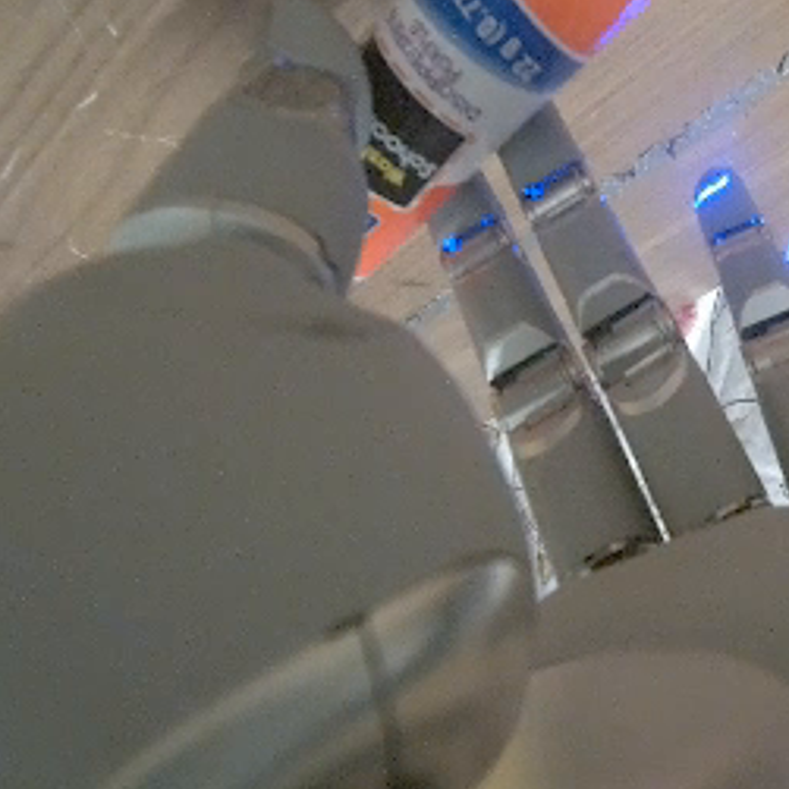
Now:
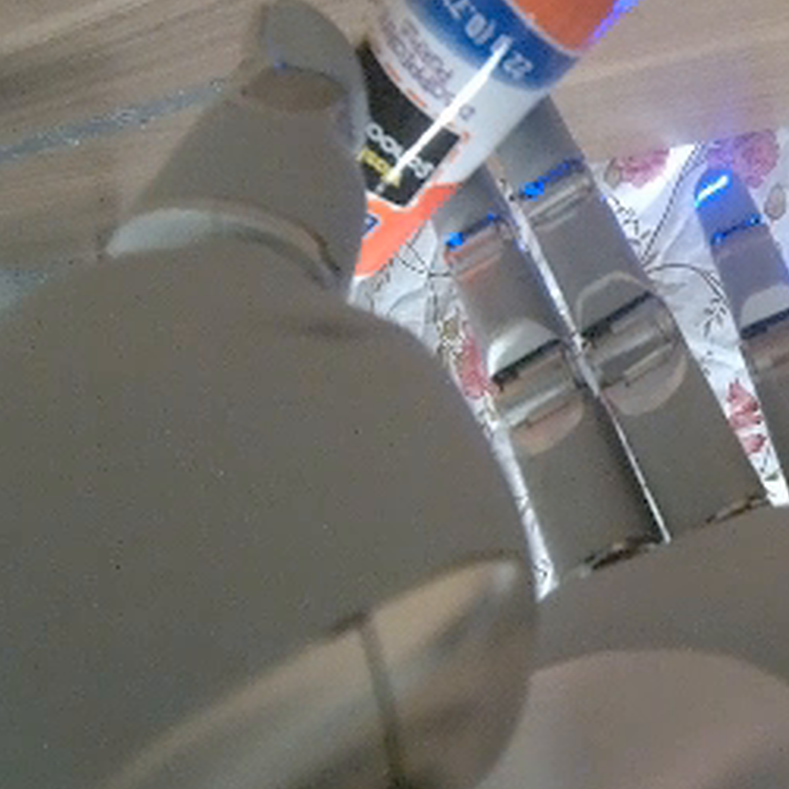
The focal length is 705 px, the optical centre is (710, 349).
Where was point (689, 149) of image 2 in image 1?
[714, 295]
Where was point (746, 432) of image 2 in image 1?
out of view
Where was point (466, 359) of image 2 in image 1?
hidden
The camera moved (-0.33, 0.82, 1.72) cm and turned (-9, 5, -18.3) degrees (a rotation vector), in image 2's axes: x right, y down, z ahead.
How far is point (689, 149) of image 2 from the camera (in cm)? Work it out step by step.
Same point in image 1: (714, 295)
Lens distortion: small, but non-square pixels can throw off triangulation
Depth ≈ 56.3 cm
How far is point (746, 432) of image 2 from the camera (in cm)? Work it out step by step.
Same point in image 1: out of view, so can't triangulate
Depth ≈ 53.4 cm
